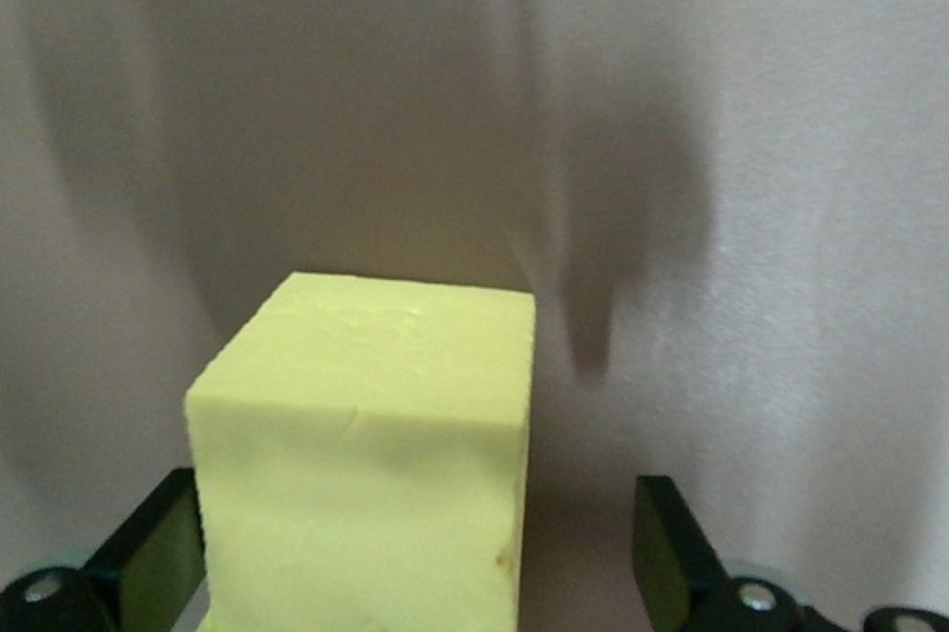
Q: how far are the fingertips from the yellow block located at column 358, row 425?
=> approx. 0.051 m
